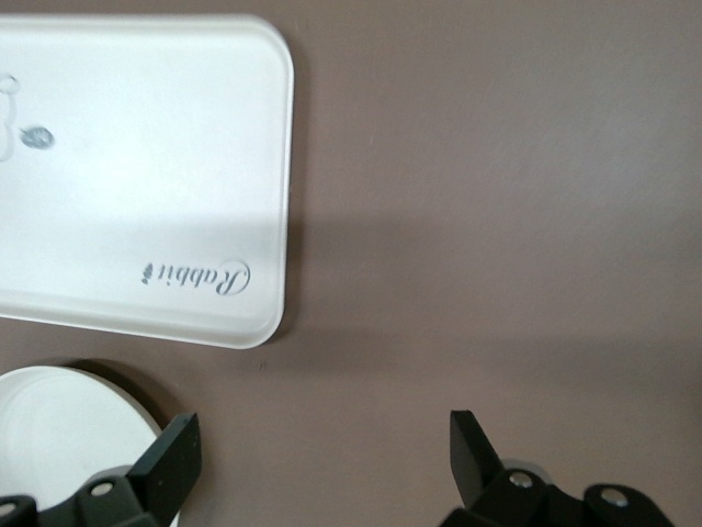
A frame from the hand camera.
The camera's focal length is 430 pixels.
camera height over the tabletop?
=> 28.4 cm.
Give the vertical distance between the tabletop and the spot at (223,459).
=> 0.0 cm.
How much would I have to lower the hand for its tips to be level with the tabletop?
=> 13.5 cm.
